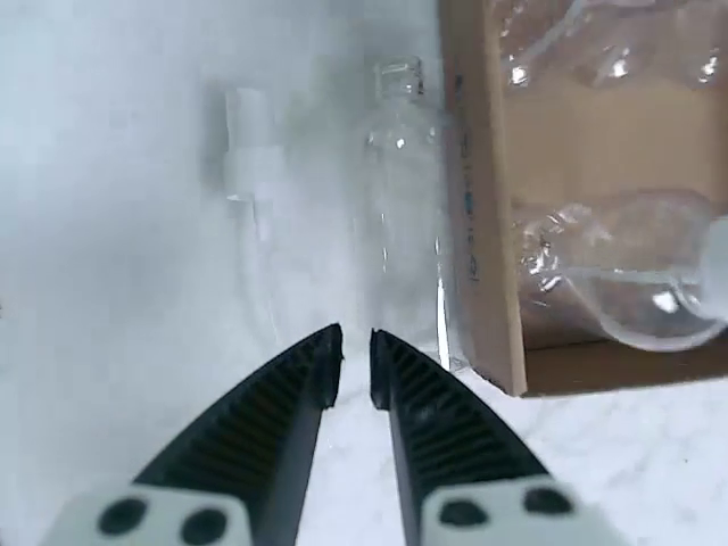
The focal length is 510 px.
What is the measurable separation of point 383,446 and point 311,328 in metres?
0.060

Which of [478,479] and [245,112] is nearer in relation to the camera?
[478,479]

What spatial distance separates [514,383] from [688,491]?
0.465 feet

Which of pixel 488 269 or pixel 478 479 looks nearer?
pixel 478 479

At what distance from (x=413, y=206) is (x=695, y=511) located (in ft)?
0.644

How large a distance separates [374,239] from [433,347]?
0.053m

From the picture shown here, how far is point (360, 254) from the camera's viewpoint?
8.41 inches

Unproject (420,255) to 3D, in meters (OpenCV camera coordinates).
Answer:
(0.019, -0.008, 0.217)

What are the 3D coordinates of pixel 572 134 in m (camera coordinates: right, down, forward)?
(0.086, -0.061, 0.225)

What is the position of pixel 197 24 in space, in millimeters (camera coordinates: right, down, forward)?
(-70, -98, 202)

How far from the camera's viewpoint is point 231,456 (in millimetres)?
89

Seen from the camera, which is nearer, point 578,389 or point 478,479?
point 478,479

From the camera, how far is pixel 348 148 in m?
0.211

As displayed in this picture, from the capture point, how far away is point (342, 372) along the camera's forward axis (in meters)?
0.216

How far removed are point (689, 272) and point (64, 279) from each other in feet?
0.868

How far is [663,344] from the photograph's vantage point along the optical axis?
8.90 inches

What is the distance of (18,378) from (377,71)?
0.613 feet

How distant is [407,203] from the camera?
21.5 centimetres

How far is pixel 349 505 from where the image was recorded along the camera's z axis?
8.61 inches

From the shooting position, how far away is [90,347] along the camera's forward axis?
20.2cm

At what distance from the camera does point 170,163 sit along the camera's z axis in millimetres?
203
